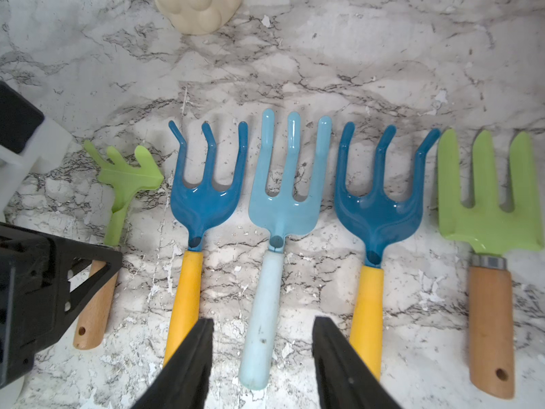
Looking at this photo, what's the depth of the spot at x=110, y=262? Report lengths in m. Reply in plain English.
Along the camera's viewing axis, the spot at x=110, y=262 is 0.182m out.
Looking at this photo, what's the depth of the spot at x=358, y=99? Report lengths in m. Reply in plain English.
Along the camera's viewing axis, the spot at x=358, y=99 is 0.219m out.
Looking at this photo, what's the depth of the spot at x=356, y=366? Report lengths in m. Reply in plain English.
Along the camera's viewing axis, the spot at x=356, y=366 is 0.070m out.
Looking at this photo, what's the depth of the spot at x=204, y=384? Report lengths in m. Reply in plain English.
Along the camera's viewing axis, the spot at x=204, y=384 is 0.084m out.
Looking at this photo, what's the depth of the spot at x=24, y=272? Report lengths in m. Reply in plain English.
Along the camera's viewing axis, the spot at x=24, y=272 is 0.108m out.
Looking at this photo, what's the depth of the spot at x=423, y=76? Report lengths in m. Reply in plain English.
Along the camera's viewing axis, the spot at x=423, y=76 is 0.216m out.
